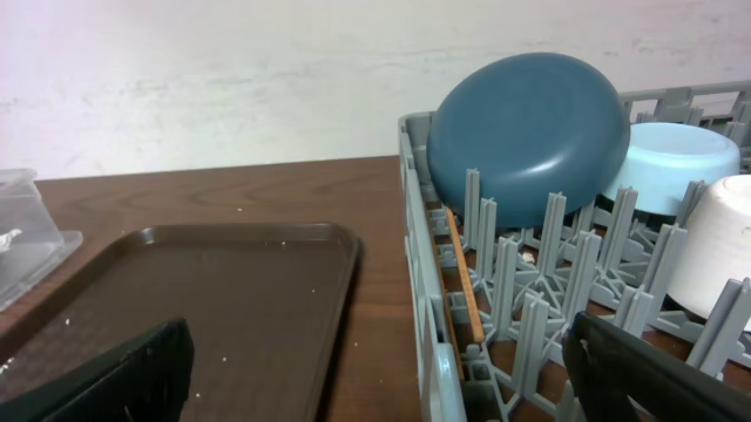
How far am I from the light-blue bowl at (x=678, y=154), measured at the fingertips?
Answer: 35 centimetres
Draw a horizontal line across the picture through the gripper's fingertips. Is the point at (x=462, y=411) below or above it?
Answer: below
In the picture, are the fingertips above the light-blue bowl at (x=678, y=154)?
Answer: no
